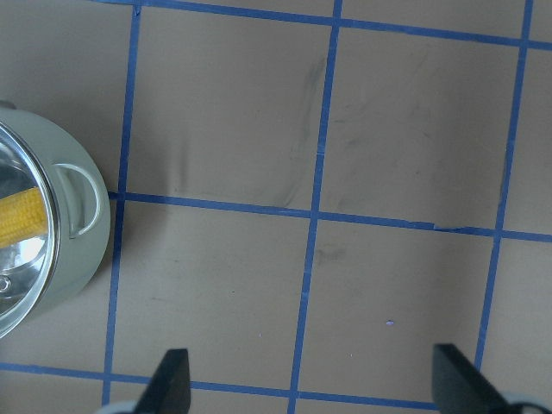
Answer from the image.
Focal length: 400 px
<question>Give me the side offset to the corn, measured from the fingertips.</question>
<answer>Left by 11 in.</answer>
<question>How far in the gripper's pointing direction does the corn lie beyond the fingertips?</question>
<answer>10 in.</answer>
